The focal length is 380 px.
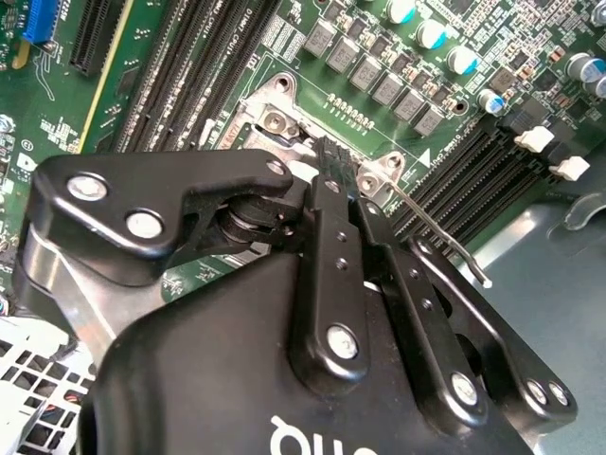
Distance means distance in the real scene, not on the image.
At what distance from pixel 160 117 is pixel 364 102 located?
8.4 centimetres

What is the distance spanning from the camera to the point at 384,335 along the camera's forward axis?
0.09m

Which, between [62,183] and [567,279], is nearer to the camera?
[62,183]

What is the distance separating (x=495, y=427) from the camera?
0.251ft

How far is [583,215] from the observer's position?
144 millimetres

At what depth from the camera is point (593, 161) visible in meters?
0.15

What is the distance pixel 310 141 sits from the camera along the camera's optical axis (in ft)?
0.51

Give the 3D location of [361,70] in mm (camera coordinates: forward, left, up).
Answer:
(137, -22, 57)

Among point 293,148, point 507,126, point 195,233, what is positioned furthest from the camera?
point 293,148

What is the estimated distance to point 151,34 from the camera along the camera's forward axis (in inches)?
5.20

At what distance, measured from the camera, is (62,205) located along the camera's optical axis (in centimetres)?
6.5

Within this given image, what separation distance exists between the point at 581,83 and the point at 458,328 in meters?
0.11

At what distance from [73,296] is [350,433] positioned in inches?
2.19

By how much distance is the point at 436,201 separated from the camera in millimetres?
171

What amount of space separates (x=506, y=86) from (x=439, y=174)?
41 millimetres

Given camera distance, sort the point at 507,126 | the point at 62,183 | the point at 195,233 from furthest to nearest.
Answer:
the point at 507,126
the point at 195,233
the point at 62,183

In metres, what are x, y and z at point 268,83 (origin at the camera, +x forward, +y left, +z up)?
(0.148, 0.013, 0.056)

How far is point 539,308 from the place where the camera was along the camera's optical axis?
0.485 feet

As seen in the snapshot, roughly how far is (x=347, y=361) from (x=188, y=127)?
0.13 m

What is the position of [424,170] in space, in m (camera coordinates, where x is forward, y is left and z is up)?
(0.164, -0.054, 0.024)

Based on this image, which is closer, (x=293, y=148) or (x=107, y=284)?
(x=107, y=284)

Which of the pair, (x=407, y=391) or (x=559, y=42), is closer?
(x=407, y=391)

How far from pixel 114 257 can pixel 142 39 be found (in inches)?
3.69
